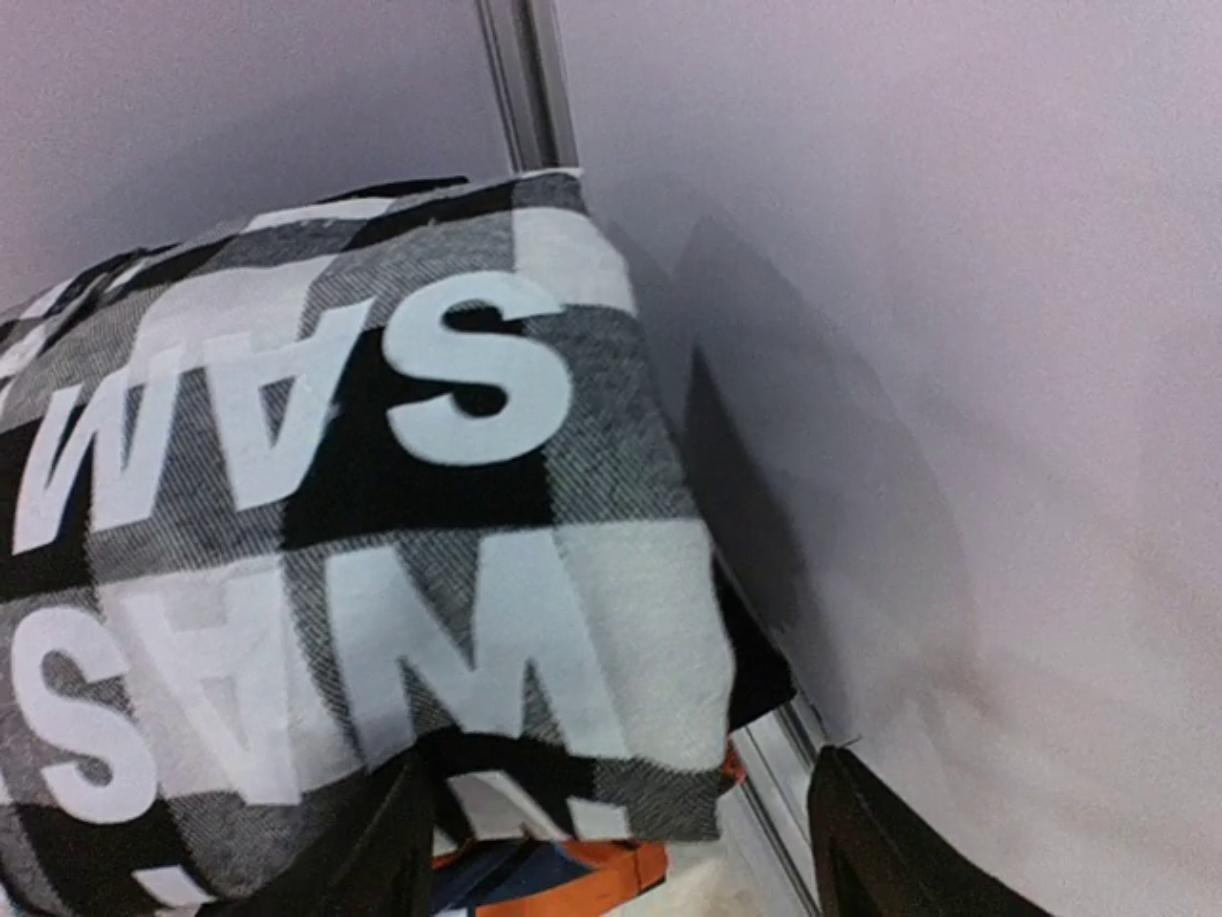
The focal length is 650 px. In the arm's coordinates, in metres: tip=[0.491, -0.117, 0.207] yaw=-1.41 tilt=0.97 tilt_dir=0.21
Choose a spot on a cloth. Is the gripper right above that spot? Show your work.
Cloth: at (346, 501)
Spot straight below the gripper: (621, 792)
Offset right in the picture ≈ -0.033 m
Offset up in the picture ≈ 0.035 m
Picture right, in the arm's axes = (cos(yaw), sin(yaw)) = (cos(-1.41), sin(-1.41)) = (0.160, -0.987)
Picture up, in the arm's axes = (-sin(yaw), cos(yaw)) = (0.987, 0.160)
Move = offset right × picture right + offset up × picture up = -0.033 × (0.160, -0.987) + 0.035 × (0.987, 0.160) = (0.029, 0.038) m
Target = tip + move = (0.491, -0.117) + (0.029, 0.038) = (0.520, -0.079) m
Distance to move = √(0.029² + 0.038²) = 0.048 m
Lined up (within 0.02 m)? 0.048 ≥ 0.02, so no
